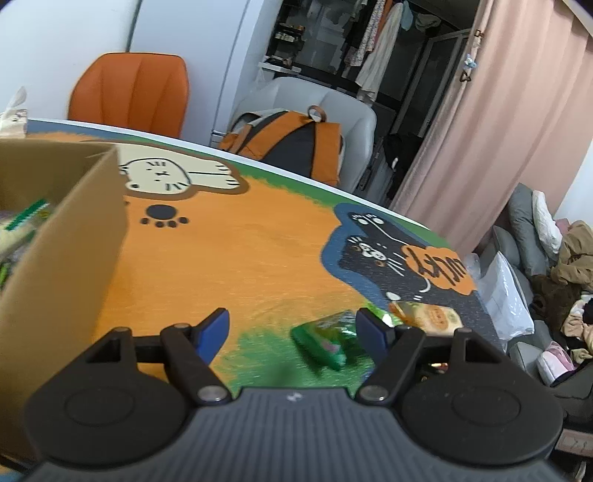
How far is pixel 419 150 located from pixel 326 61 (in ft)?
6.563

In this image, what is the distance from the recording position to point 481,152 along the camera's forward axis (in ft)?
4.363

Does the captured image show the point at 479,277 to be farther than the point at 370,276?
Yes

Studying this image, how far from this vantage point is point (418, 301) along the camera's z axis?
11.89 inches

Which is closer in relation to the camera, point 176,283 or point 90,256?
point 90,256

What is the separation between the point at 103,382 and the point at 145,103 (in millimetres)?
1076

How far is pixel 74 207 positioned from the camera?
107mm

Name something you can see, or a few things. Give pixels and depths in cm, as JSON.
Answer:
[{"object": "cardboard box", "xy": [74, 230], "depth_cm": 10.9}, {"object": "dark green snack pack", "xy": [326, 339], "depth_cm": 19.0}, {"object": "pink curtain", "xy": [500, 111], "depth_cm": 116.3}, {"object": "orange backpack", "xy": [292, 141], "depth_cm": 72.1}, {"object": "orange chair", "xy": [129, 92], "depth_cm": 78.5}]

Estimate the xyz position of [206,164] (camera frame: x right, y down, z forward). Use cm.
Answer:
(-13.9, -13.4, 41.5)

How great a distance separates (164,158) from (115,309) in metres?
0.292

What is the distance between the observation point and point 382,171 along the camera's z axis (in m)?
1.678

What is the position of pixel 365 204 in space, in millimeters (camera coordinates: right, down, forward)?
(128, -76, 478)

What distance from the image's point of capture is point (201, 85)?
0.902 metres

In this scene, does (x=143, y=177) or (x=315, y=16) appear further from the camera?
(x=315, y=16)

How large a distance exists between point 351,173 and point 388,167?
1038mm

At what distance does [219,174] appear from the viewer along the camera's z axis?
1.308 ft

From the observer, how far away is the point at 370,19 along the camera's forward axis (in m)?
1.653

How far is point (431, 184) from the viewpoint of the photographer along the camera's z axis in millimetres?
1472
